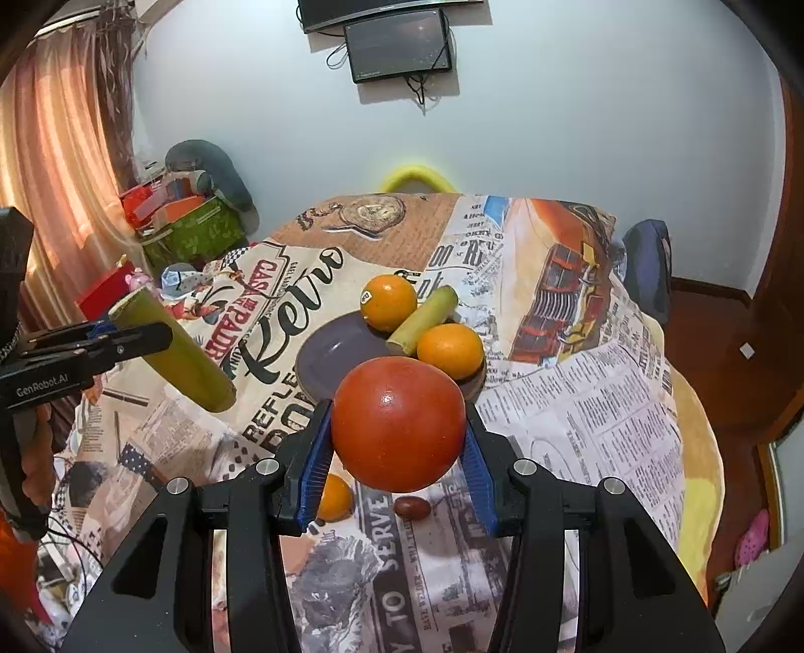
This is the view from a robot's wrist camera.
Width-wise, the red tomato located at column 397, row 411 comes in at 4.5cm.
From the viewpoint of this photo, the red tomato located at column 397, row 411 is 9.2cm away.
